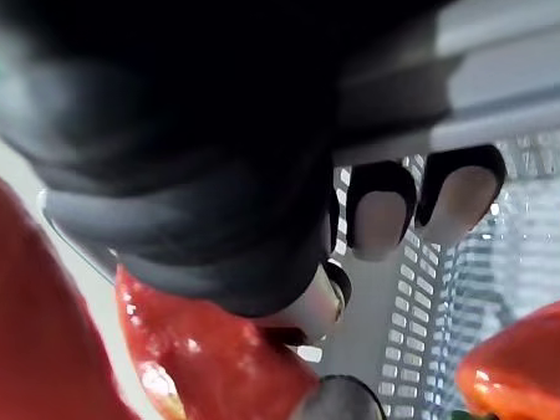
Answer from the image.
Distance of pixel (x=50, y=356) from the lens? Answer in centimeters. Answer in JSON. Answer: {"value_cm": 9.5}
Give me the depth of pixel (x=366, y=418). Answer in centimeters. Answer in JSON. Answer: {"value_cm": 7.9}
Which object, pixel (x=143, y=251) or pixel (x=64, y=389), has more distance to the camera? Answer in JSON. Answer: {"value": "pixel (x=64, y=389)"}
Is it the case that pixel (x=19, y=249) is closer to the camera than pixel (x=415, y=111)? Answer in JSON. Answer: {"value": false}
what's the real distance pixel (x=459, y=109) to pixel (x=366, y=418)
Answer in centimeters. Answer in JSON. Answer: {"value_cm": 6.7}
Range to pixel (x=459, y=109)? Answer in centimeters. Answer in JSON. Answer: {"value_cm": 6.4}
